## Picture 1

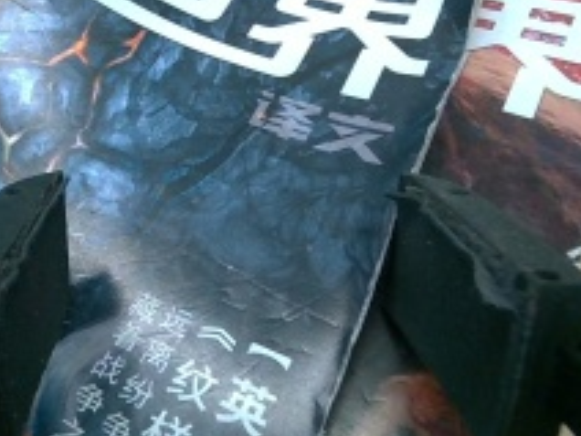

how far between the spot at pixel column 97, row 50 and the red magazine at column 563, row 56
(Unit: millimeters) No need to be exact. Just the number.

105

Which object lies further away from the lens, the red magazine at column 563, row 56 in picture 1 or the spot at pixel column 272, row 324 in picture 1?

red magazine at column 563, row 56 in picture 1

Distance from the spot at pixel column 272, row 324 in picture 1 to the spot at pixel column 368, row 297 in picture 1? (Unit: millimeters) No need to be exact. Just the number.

18

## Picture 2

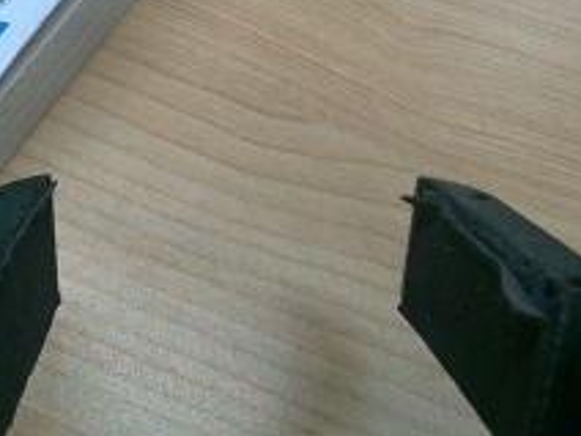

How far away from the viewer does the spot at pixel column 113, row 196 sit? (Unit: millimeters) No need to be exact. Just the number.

129

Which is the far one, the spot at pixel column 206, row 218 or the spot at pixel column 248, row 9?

spot at pixel column 248, row 9

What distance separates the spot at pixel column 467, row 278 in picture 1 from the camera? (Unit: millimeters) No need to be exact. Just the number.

77

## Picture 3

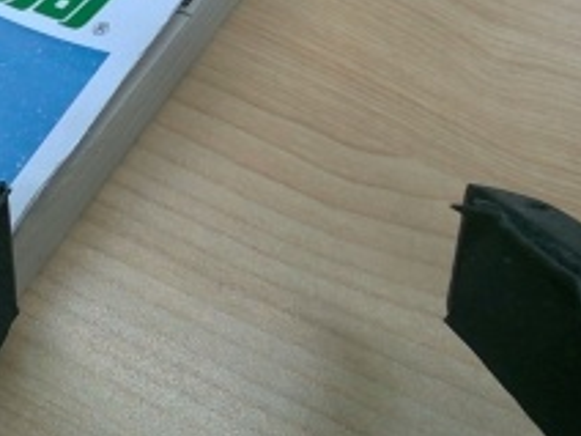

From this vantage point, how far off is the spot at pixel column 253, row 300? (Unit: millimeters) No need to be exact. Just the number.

129

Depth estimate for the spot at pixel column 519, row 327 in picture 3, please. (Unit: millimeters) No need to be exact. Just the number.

85

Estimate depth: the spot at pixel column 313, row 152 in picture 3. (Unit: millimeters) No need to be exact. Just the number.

150

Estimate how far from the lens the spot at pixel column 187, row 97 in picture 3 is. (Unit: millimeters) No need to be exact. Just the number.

150

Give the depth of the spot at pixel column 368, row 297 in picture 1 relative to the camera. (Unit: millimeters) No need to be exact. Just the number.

93

